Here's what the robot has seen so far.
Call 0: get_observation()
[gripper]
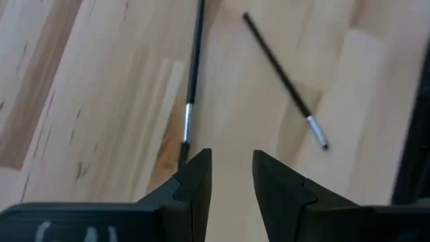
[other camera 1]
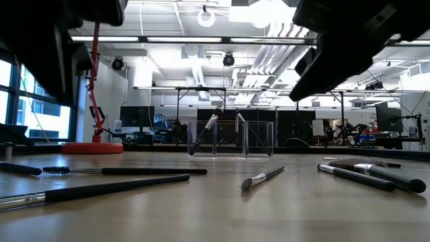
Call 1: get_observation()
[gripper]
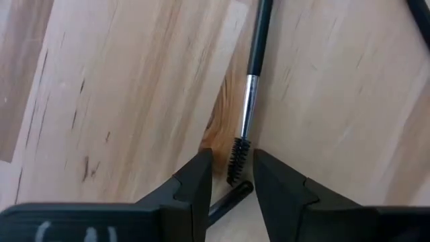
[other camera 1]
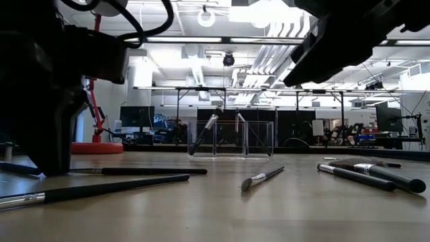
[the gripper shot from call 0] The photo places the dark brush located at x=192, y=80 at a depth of 17.5 cm.
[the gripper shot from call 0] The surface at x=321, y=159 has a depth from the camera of 19.7 cm.
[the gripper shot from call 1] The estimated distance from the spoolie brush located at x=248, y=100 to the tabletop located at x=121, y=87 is 6.2 cm.
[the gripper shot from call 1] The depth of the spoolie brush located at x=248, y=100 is 10.5 cm.
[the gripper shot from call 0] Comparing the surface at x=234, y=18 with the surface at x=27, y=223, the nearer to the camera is the surface at x=27, y=223.
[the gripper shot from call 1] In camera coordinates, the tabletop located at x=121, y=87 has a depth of 10.6 cm.
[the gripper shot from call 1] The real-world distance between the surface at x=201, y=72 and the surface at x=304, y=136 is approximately 6.0 cm.
